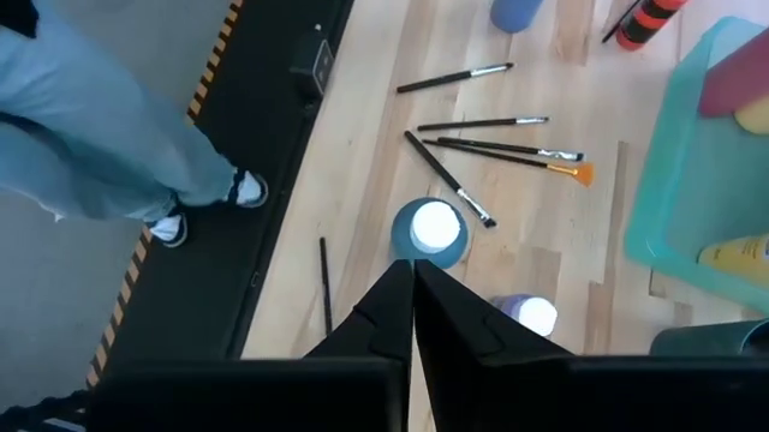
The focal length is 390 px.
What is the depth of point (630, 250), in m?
0.374
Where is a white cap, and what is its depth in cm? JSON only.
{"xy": [434, 222], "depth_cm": 22.0}
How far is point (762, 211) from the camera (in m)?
0.393
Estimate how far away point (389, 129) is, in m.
0.414
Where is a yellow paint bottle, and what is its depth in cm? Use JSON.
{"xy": [738, 257], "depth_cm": 33.7}
